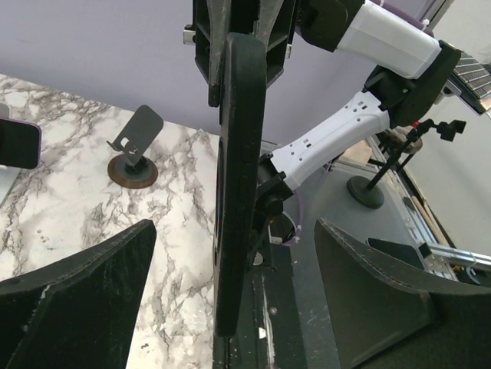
* **side shift to align with the dark phone located at [19, 136]:** Left: 327 mm
* **end effector advance needed to reach the dark phone located at [19, 136]:** 256 mm
